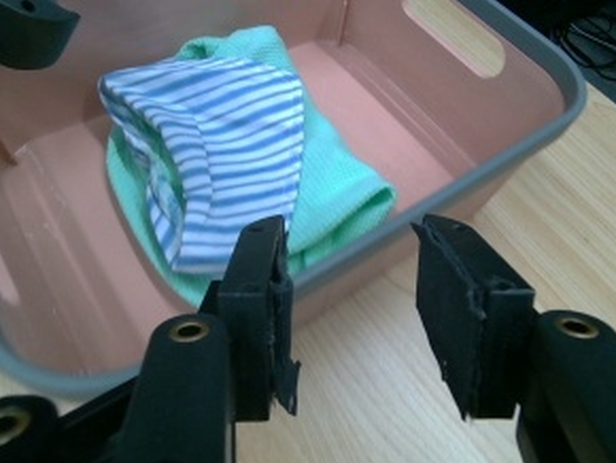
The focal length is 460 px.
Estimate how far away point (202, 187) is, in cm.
22.2
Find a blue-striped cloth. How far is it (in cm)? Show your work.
Pixel: (213, 109)
Edges: (149, 179), (302, 120)
Apparent size = sqrt((302 - 149)^2 + (179 - 120)^2) = 164 px
Actual size ≈ 8.6 cm
Distance = focal length * actual size / apparent size = 460 * 8.6 / 164 = 24.1 cm
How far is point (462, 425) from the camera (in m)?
0.22
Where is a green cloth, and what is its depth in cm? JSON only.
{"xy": [347, 196], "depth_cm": 23.6}
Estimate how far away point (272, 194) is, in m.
0.24
